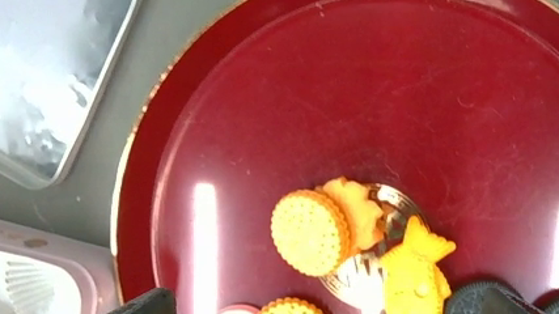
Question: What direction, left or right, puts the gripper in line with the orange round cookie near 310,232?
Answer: Left

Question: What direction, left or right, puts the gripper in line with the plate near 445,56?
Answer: Right

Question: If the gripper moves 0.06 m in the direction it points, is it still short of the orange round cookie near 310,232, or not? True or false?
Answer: True

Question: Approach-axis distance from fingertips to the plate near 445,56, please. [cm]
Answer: 16.6 cm

